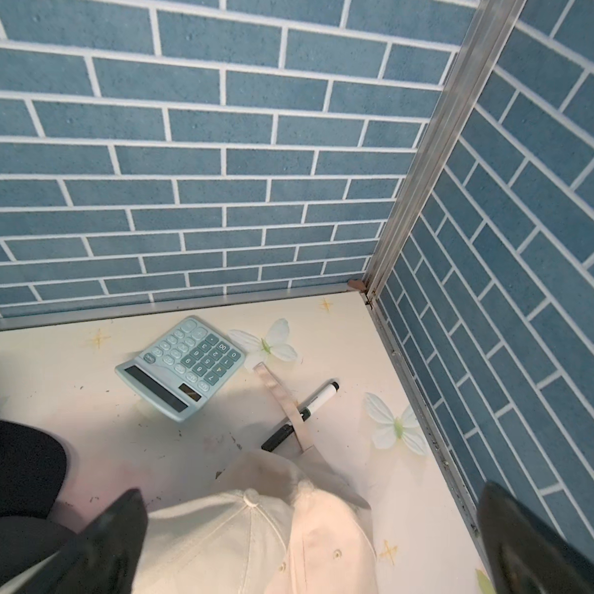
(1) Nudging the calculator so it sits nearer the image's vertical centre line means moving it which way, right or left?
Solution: right
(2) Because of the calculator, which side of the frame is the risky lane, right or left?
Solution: left
